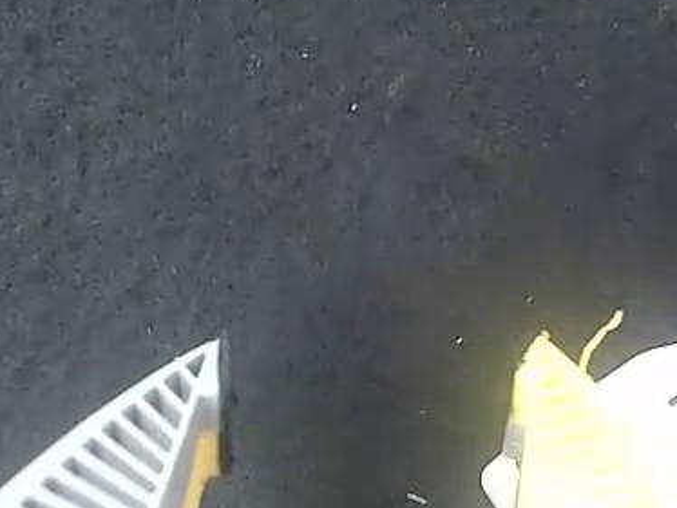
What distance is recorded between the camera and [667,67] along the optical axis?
8.18 inches

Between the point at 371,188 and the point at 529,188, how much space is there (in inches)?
1.47

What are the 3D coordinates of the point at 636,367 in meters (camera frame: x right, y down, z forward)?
(0.064, 0.025, 0.180)

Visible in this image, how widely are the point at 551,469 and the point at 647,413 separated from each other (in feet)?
0.27

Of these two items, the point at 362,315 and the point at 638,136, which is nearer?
the point at 362,315

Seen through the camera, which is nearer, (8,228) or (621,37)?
(8,228)

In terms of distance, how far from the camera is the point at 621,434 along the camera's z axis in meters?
0.10

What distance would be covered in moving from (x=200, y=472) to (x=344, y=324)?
0.268 feet

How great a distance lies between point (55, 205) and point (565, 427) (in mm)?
125

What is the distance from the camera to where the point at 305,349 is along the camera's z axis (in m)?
0.18

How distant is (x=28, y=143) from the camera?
0.599 feet

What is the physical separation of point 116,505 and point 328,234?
106 mm

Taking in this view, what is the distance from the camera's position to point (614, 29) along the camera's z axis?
209 millimetres

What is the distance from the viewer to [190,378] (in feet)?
0.35

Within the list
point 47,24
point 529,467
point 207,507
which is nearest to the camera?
point 529,467

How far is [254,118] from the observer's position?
191 millimetres

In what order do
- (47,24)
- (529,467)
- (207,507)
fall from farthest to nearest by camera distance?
(47,24)
(207,507)
(529,467)

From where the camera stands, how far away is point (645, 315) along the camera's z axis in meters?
0.19

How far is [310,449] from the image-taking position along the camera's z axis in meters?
0.17

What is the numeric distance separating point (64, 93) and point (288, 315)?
0.239 feet

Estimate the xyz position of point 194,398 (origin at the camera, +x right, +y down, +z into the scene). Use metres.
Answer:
(-0.018, 0.018, 0.104)

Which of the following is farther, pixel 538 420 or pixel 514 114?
pixel 514 114

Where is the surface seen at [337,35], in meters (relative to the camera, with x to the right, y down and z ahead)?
(0.000, -0.053, 0.199)
